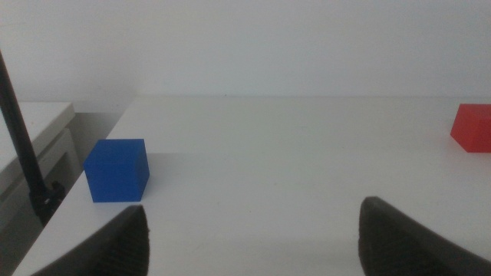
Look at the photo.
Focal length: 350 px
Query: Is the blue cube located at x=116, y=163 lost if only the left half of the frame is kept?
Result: no
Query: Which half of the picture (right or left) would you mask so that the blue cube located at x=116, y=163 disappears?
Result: left
